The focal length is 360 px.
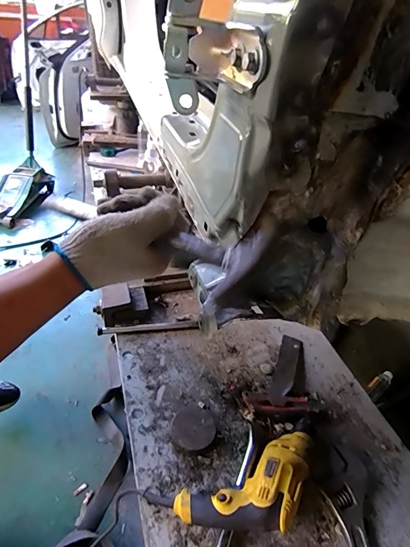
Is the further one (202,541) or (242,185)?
(202,541)

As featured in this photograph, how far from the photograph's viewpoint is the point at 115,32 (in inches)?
49.54

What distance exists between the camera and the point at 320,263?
38.5cm

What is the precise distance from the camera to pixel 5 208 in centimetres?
215.4

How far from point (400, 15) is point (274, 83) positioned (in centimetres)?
8.9

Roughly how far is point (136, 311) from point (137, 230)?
579 mm

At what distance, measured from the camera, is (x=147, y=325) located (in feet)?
2.835

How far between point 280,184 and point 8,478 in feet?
3.927

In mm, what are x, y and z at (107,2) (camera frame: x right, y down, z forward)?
(-316, -873, 1153)

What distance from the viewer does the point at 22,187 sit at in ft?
7.465

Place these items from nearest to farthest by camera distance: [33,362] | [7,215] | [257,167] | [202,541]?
[257,167], [202,541], [33,362], [7,215]

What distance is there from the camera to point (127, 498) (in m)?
1.025

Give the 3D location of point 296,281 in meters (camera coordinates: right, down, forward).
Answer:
(0.107, 0.009, 0.418)

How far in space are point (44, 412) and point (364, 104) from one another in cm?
132.6

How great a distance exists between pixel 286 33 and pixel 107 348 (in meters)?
1.335

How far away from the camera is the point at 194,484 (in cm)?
59.8

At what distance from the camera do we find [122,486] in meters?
1.068

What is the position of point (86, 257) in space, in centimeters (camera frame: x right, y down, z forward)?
(-11.2, -1.5, 33.8)

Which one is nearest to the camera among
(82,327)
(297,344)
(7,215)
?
(297,344)

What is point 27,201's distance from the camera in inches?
90.16

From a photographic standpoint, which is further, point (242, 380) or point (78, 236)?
point (242, 380)

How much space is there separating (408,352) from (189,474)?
1.164 metres
